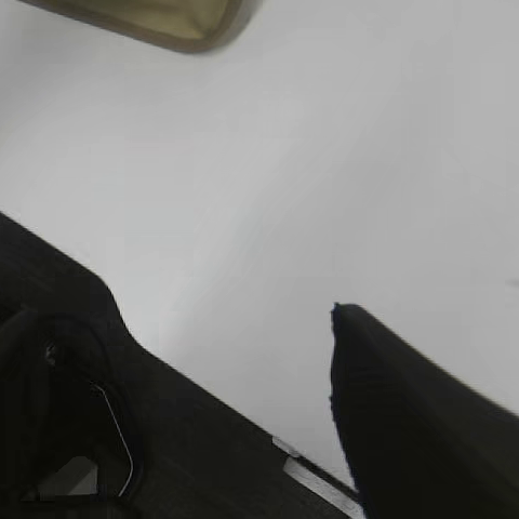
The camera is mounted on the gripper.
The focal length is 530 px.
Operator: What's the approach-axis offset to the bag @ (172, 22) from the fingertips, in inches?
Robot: The forward distance from the fingertips along the approach axis to the bag @ (172, 22) is 13.5 inches.
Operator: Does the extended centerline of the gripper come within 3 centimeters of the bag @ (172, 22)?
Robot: no
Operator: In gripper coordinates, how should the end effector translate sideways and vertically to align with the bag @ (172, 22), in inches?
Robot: The in-plane displacement from the gripper axis to the bag @ (172, 22) amounts to 0.3 inches to the left and 2.2 inches up.
